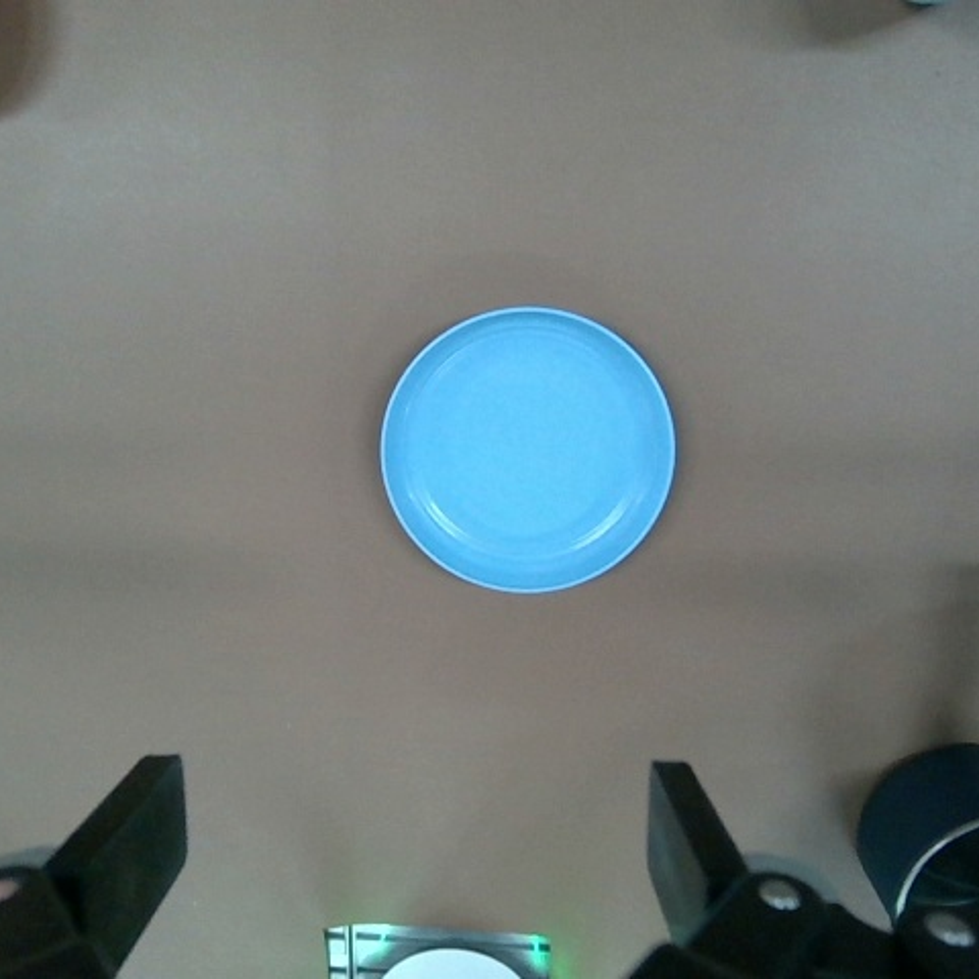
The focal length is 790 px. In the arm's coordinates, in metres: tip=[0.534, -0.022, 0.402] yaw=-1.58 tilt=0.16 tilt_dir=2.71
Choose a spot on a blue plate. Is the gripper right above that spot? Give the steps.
Blue plate: pixel (527, 437)
Where the gripper would land: (492, 431)
Gap right in the picture ≈ 0.024 m
Gap up in the picture ≈ -0.004 m
Picture right, in the arm's axes = (cos(yaw), sin(yaw)) = (cos(-1.58), sin(-1.58)) = (-0.009, -1.000)
Picture up, in the arm's axes = (-sin(yaw), cos(yaw)) = (1.000, -0.009)
Move = gap right · picture right + gap up · picture up = 0.024 · (-0.009, -1.000) + (-0.004) · (1.000, -0.009) = (-0.004, -0.024) m
Goal = tip + move = (0.534, -0.022) + (-0.004, -0.024) = (0.530, -0.046) m
Distance to move = √((-0.004)² + (-0.024)²) = 0.024 m
Lined up (within 0.02 m)? 0.024 ≥ 0.02, so no
